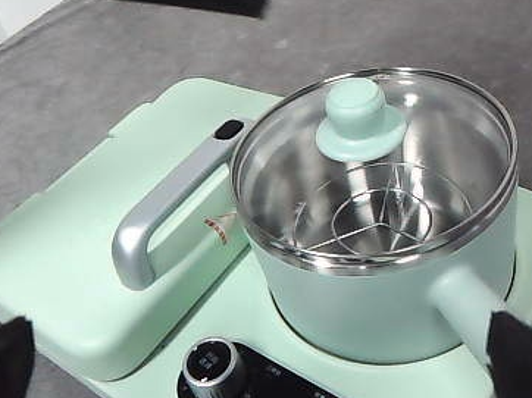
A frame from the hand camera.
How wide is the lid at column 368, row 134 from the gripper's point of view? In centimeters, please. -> 10.3cm
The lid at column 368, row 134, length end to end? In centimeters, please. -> 15.3cm
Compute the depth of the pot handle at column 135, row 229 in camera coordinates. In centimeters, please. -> 40.2cm
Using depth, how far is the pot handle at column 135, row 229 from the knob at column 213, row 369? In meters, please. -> 0.095m
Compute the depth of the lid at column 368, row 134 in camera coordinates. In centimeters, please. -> 34.2cm
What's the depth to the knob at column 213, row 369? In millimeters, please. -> 374mm
